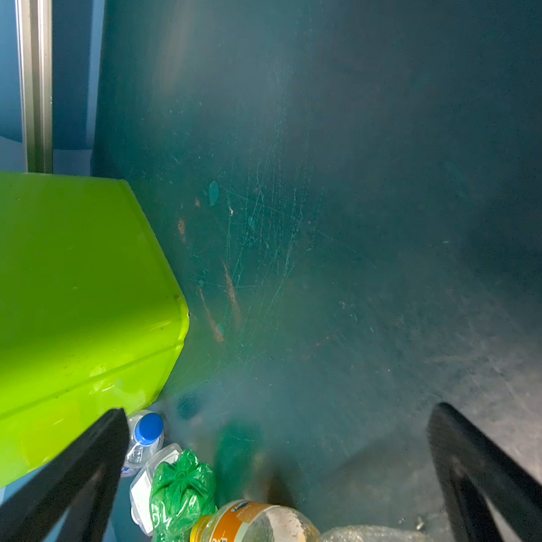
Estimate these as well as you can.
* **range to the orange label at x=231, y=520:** 228 mm
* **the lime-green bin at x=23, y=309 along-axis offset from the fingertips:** 134 mm
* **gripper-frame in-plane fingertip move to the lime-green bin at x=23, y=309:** 188 mm left / 60 mm down
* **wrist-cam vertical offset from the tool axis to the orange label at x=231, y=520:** 184 mm down
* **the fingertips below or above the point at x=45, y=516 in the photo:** above
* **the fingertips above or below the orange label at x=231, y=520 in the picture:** above
